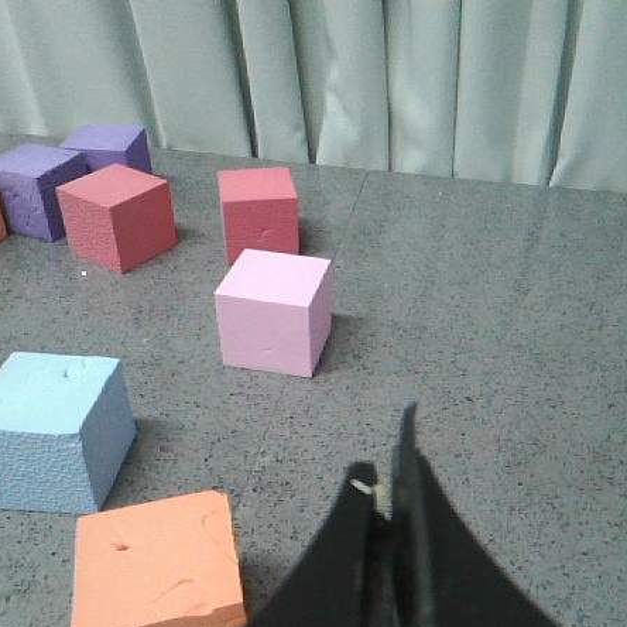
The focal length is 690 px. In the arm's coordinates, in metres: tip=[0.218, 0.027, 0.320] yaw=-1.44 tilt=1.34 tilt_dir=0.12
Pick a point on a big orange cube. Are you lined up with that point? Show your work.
Big orange cube: at (157, 572)
Where the gripper would land if it went straight down: below the image
Offset right in the image: about -0.091 m
Offset up in the image: about 0.098 m
Image right, in the arm's axes = (cos(yaw), sin(yaw)) = (cos(-1.44), sin(-1.44)) = (0.130, -0.991)
Image up, in the arm's axes = (-sin(yaw), cos(yaw)) = (0.991, 0.130)
Move = offset right * image right + offset up * image up = -0.091 * (0.130, -0.991) + 0.098 * (0.991, 0.130) = (0.085, 0.103) m
Goal = tip + move = (0.218, 0.027) + (0.085, 0.103) = (0.303, 0.130) m
Length of the move = sqrt(0.085^2 + 0.103^2) = 0.134 m
Lined up (within 0.02 m)? 0.134 >= 0.02, so no
